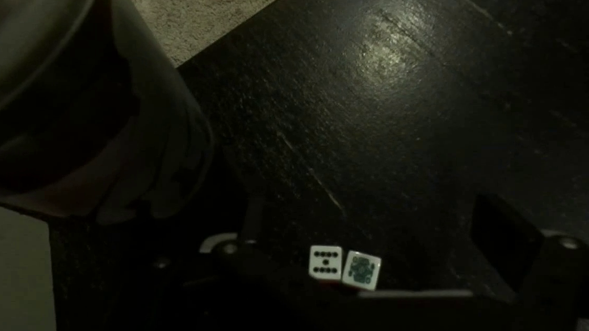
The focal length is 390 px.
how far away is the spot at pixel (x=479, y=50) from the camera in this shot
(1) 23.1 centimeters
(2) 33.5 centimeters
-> (1)
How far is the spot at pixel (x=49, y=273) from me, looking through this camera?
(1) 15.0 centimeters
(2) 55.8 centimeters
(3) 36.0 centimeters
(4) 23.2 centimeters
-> (4)
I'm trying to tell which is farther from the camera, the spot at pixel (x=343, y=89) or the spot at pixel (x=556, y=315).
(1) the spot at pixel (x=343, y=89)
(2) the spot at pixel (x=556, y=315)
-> (1)
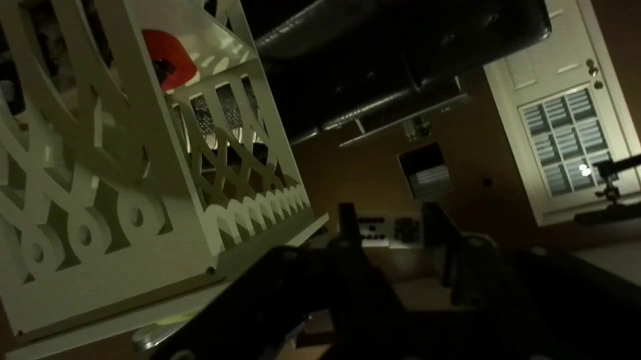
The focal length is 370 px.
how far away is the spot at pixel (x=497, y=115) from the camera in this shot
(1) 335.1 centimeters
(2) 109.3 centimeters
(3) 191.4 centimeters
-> (1)
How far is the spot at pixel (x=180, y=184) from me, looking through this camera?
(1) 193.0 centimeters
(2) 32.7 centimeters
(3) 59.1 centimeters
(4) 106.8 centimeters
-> (2)
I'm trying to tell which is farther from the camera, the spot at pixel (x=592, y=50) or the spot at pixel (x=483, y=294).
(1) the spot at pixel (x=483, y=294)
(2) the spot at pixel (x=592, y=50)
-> (2)
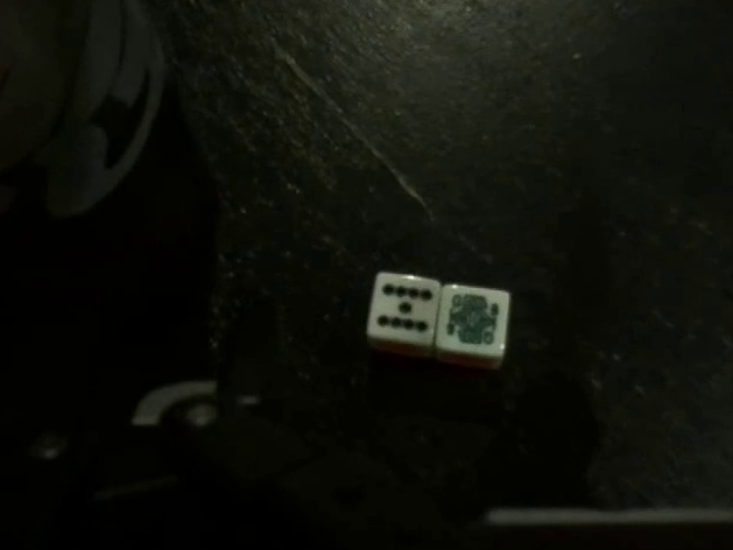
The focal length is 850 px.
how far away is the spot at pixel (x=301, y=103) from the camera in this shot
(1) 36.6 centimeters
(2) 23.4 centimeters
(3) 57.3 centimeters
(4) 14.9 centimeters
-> (2)
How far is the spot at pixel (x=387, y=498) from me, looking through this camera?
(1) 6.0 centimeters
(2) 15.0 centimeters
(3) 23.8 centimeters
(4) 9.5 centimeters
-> (4)
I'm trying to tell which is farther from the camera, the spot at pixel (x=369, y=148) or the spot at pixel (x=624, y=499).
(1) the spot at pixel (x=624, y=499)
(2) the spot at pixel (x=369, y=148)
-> (2)
